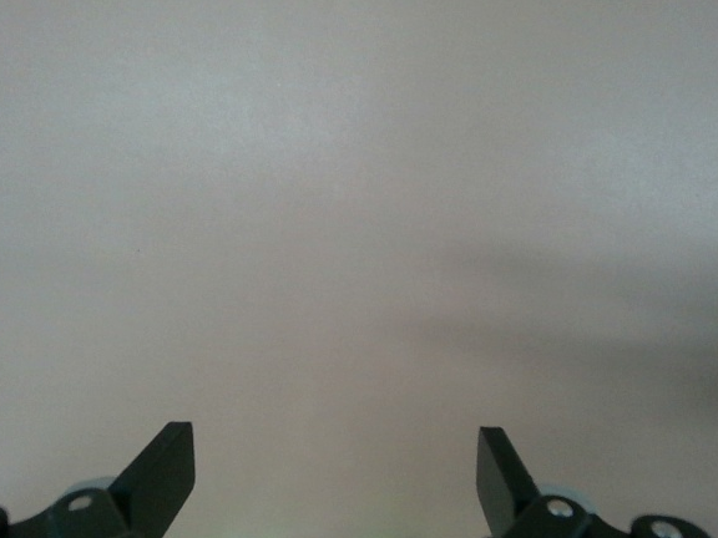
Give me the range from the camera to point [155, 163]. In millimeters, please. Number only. 584
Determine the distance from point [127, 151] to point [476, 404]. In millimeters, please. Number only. 532
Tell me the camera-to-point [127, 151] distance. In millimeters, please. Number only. 583
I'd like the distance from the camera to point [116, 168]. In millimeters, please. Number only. 588
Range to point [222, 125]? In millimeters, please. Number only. 572
